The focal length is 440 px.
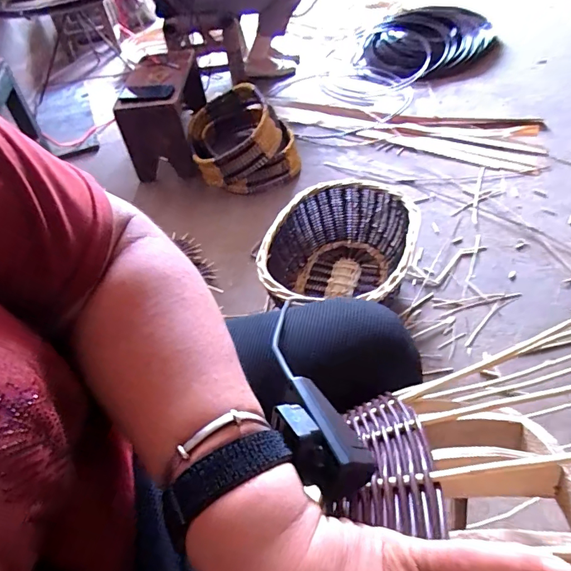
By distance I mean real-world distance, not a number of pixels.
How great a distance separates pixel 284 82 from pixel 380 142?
669mm

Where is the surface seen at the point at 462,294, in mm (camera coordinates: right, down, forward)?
(416, 21, 1038)

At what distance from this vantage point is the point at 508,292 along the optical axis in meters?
1.039

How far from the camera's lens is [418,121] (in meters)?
1.535

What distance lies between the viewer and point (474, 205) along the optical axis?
1.265 metres

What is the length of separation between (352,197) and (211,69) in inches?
45.67

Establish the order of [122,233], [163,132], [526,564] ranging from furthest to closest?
[163,132]
[122,233]
[526,564]

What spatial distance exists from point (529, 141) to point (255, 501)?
1.572m

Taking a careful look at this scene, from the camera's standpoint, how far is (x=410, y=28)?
1.908 m

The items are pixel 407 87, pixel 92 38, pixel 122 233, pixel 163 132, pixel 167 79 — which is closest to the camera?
pixel 122 233

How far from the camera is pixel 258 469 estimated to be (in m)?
0.218

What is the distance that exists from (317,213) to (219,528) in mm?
1001

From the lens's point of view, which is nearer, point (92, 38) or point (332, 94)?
point (332, 94)

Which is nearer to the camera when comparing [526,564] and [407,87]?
[526,564]

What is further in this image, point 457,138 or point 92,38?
point 92,38

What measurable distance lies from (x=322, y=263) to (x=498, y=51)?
155.1 cm

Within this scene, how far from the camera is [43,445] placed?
0.200 metres

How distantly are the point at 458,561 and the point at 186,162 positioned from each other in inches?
56.03

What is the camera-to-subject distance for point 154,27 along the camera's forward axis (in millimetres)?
2155

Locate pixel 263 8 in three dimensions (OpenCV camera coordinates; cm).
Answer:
(-9.1, -115.5, 181.9)

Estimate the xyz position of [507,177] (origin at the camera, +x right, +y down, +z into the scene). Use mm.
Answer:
(672, -327, 1336)

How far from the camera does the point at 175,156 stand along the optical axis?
57.33 inches

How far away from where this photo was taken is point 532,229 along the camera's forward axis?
1.167 metres
